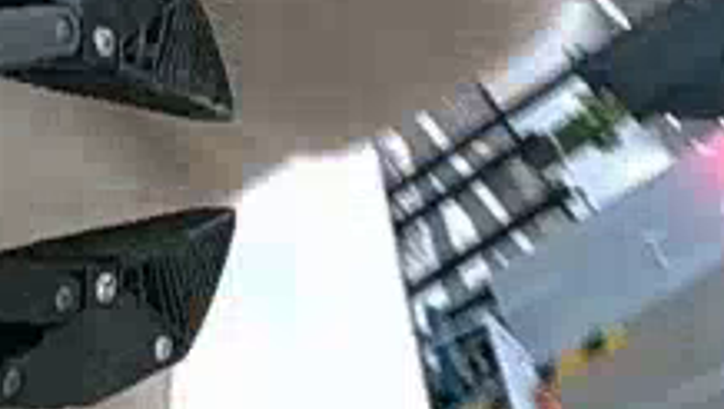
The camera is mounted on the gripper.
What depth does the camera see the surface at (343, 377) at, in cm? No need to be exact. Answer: It's about 45 centimeters away.
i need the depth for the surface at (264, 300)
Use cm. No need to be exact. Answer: About 43 centimeters from the camera.
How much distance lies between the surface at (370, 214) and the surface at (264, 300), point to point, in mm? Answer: 229 millimeters
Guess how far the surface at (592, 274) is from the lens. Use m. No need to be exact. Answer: It's about 2.39 meters away.
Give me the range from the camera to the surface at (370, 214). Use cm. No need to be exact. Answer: Approximately 64 centimeters.
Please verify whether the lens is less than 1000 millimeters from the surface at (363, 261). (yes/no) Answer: Yes
